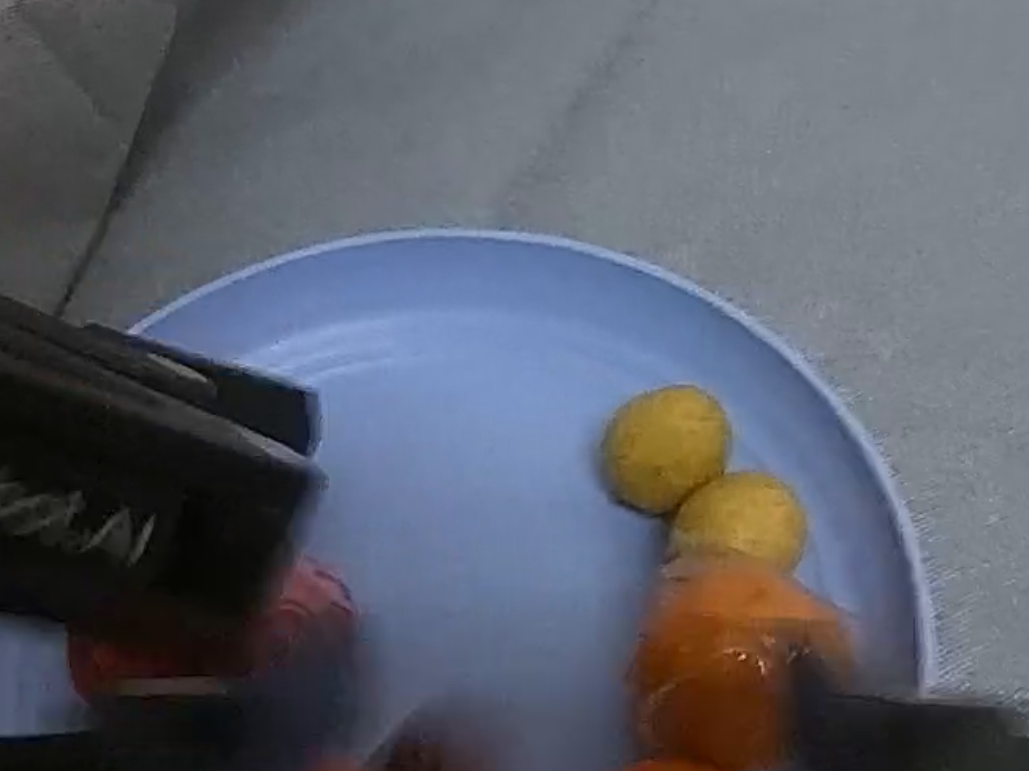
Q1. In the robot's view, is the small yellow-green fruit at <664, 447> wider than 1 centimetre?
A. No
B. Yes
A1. B

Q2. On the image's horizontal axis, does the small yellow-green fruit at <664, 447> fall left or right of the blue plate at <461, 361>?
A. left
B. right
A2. B

